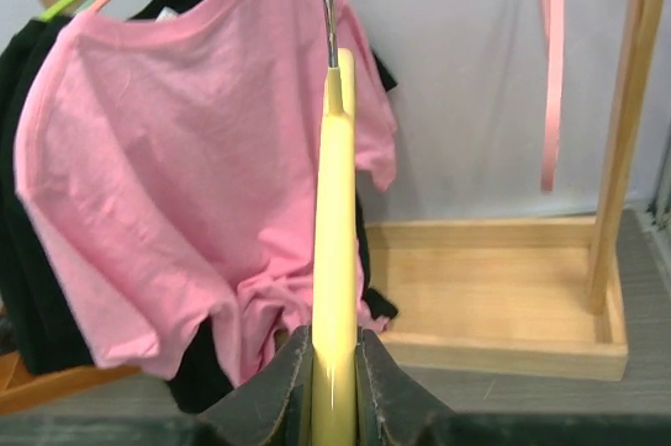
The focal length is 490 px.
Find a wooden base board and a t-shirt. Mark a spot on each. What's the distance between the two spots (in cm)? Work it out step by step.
Wooden base board: pixel (489, 293), depth ≈ 69.4 cm
T-shirt: pixel (217, 157), depth ≈ 51.0 cm
Difference in the image plane ≈ 37.3 cm
Depth difference = 69.4 - 51.0 = 18.4 cm
Total distance = √(difference in the image plane² + depth difference²) = √(37.3² + 18.4²) = 41.6 cm
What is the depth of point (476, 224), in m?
0.734
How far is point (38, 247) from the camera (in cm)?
42.3
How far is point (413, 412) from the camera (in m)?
0.082
